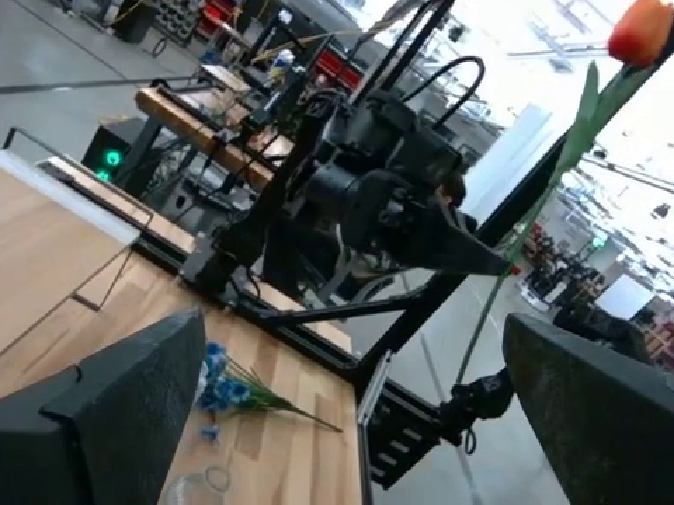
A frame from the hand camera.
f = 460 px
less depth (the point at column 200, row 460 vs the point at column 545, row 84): the point at column 200, row 460
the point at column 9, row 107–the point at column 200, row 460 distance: 310 cm
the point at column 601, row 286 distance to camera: 472 cm
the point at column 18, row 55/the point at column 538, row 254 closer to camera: the point at column 18, row 55
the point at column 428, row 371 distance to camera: 323 cm
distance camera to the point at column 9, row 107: 273 cm
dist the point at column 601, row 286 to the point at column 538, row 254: 68 cm
